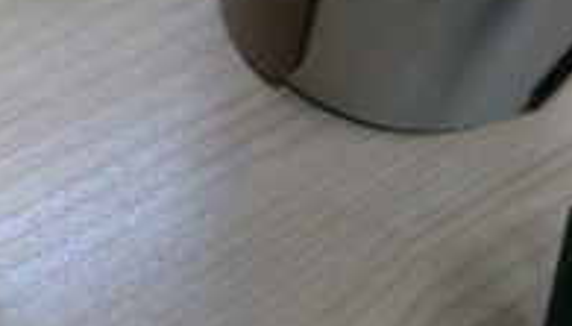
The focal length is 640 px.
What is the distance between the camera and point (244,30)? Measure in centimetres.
11.5
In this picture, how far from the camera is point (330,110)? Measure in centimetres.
11.8
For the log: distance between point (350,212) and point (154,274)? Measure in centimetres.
3.4
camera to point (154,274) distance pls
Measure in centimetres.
9.8
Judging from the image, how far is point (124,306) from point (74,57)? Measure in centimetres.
4.9
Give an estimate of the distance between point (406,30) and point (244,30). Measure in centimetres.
3.1
